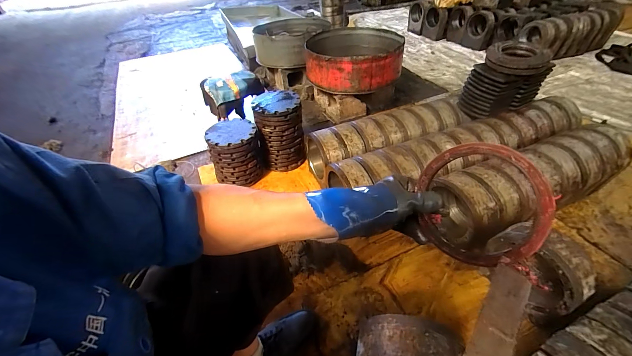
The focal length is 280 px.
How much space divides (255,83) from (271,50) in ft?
1.40

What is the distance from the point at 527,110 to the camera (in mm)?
1174

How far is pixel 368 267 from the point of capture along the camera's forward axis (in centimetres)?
95.6

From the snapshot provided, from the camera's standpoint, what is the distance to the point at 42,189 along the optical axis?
9.34 inches

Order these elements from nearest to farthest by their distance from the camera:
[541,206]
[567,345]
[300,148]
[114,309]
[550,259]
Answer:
[114,309]
[541,206]
[567,345]
[550,259]
[300,148]

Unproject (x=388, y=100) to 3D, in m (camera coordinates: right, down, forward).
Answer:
(0.470, -0.509, 1.824)

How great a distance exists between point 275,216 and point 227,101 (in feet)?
3.73

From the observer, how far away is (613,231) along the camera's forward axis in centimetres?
98.4

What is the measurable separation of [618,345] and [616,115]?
4.997ft

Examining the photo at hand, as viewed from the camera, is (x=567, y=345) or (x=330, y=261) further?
(x=330, y=261)

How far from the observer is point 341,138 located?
1.15 meters

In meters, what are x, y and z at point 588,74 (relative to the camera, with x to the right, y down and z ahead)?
(1.877, -0.714, 1.924)

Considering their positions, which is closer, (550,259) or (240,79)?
(550,259)

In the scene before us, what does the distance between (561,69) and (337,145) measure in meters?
2.04

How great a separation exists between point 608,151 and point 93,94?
9.068ft

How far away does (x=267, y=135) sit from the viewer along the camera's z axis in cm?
123.5

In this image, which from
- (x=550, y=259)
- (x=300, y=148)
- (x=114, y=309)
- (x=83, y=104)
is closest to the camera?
(x=114, y=309)

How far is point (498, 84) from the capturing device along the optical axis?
1.08 m

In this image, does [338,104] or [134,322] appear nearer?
[134,322]

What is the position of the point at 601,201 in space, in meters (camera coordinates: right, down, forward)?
(1.103, 0.092, 1.077)

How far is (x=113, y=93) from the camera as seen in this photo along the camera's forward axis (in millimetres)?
1971

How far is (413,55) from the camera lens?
8.114 feet

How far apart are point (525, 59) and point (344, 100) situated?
82.3 centimetres
